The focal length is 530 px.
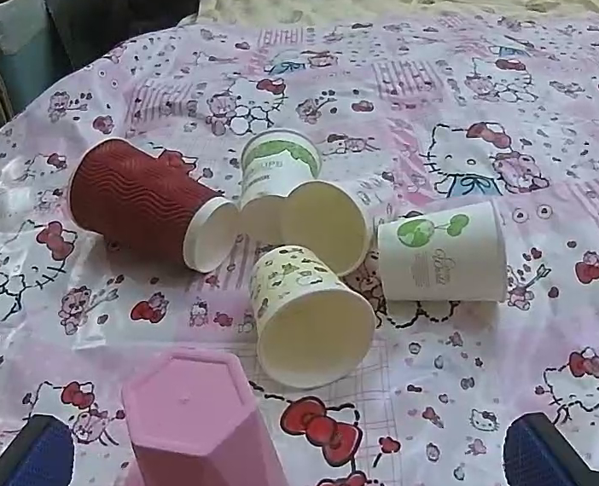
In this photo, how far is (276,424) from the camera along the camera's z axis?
283 millimetres

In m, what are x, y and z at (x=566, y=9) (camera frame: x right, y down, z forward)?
(0.580, -0.514, 0.959)

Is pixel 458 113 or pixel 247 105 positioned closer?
pixel 458 113

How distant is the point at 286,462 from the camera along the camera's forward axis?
0.258 metres

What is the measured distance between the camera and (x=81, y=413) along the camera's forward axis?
0.989ft

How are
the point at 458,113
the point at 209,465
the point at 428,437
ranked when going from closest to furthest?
the point at 209,465 < the point at 428,437 < the point at 458,113

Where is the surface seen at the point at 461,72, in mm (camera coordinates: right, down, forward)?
(214, -226, 648)

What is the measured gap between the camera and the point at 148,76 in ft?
2.349

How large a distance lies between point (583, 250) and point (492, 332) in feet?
0.366

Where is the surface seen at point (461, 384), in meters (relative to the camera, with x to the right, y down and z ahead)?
(0.099, 0.085, 0.300)

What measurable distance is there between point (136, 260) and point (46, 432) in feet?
1.121

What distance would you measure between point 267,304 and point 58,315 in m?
0.188

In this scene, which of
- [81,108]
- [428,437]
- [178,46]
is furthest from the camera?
[178,46]

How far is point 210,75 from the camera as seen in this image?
737 mm

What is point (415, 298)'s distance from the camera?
1.120ft

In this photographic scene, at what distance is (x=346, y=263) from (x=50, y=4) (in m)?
0.668

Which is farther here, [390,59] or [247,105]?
[390,59]

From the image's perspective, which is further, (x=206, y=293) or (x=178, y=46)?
(x=178, y=46)

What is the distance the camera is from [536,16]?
0.933 metres

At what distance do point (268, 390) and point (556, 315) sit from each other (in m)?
0.201

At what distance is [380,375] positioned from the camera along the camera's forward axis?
0.307 meters

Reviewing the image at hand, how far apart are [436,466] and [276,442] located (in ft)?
0.287

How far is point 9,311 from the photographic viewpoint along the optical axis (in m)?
0.367
